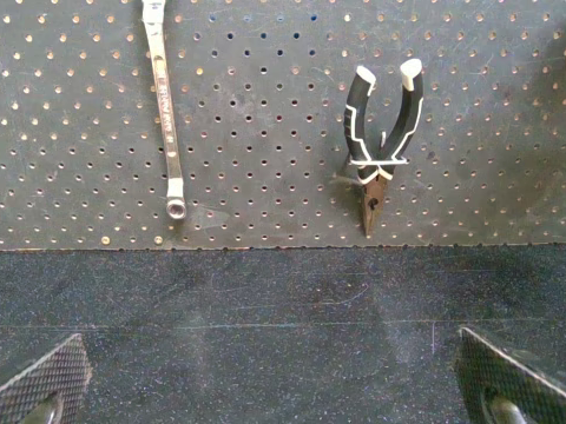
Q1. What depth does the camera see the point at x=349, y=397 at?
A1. Close to 9.8 inches.

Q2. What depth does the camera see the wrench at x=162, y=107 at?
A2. Close to 12.0 inches.

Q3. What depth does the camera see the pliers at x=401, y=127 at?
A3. Close to 12.0 inches.

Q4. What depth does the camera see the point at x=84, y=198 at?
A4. Close to 13.6 inches.

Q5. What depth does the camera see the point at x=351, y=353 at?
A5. Close to 11.0 inches.

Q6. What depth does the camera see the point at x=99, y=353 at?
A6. Close to 10.6 inches.

